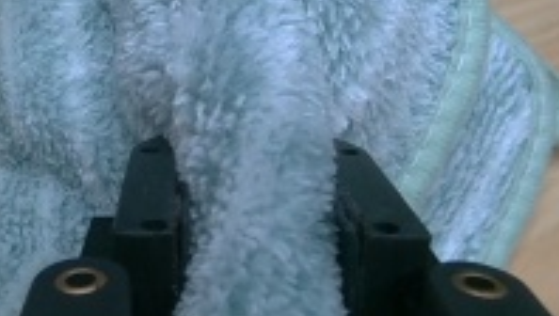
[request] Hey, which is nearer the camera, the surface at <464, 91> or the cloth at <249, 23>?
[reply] It looks like the cloth at <249, 23> is nearer.
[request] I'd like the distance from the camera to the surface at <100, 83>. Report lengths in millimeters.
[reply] I'd estimate 124 mm.
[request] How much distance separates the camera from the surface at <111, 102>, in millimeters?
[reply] It's about 120 mm away.
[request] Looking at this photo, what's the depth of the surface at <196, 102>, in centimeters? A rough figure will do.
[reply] Somewhere near 10 cm.
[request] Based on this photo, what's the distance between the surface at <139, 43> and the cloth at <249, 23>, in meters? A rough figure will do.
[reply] Looks like 0.02 m.
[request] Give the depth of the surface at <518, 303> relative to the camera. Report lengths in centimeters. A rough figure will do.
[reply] About 7 cm from the camera.
